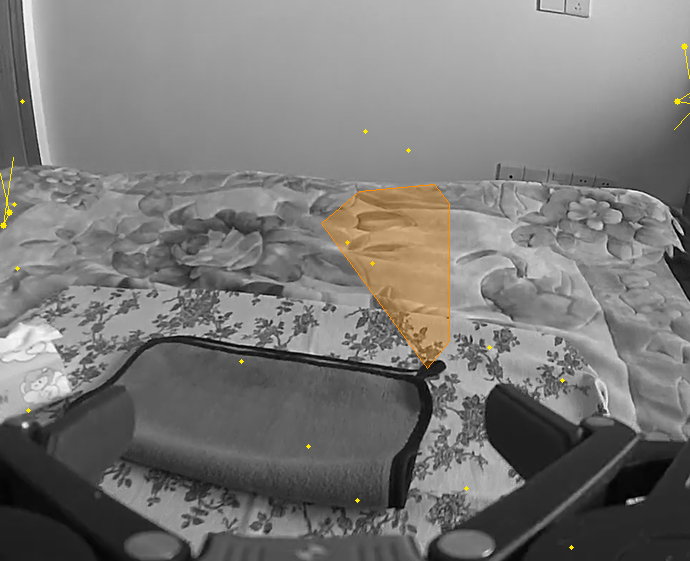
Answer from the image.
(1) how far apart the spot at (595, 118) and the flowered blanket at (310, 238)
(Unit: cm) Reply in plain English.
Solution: approx 122.2 cm
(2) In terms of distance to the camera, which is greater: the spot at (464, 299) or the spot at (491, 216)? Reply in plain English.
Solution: The spot at (491, 216) is the more distant one.
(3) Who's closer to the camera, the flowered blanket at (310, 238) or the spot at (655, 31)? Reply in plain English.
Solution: Looks like the flowered blanket at (310, 238).
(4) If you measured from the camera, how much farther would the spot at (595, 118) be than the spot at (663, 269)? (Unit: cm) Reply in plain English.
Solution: It's 80.2 cm deeper.
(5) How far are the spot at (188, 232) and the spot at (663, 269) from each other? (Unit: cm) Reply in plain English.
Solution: They're about 80.1 cm apart.
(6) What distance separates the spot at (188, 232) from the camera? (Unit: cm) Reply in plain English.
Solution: Its depth is about 87.8 cm.
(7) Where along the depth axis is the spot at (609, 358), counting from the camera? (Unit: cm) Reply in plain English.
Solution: Close to 56.7 cm.
